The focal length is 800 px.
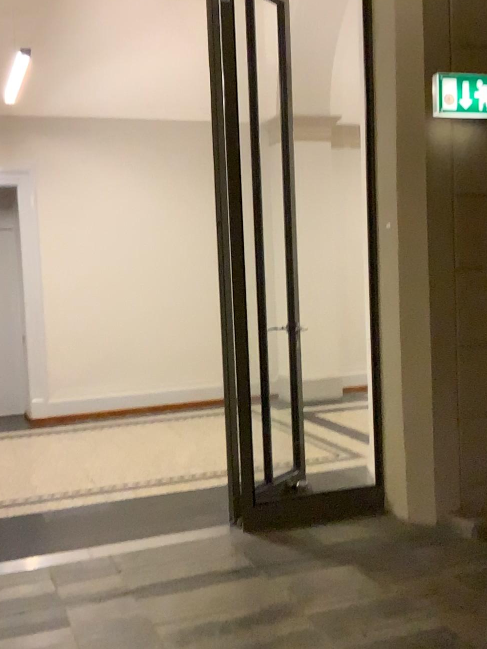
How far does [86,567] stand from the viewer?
3841 mm

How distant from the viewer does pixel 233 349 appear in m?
4.33

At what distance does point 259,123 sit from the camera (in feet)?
15.4

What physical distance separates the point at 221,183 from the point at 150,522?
1.88 m

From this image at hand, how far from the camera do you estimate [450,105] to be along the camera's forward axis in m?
4.22

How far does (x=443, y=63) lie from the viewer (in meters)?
4.22

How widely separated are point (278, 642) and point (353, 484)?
1800 millimetres

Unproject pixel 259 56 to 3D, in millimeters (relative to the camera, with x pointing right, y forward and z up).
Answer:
(93, 4658, 1559)

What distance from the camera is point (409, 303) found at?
14.2ft

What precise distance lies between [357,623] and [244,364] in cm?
159

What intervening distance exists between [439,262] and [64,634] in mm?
2620

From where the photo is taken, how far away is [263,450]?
14.7ft

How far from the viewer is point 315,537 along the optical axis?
13.6 ft

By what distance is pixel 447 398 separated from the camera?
4.37m

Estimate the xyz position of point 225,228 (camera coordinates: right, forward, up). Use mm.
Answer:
(-94, 4236, 505)

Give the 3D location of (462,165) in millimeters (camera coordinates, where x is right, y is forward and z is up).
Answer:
(1174, 4297, 854)
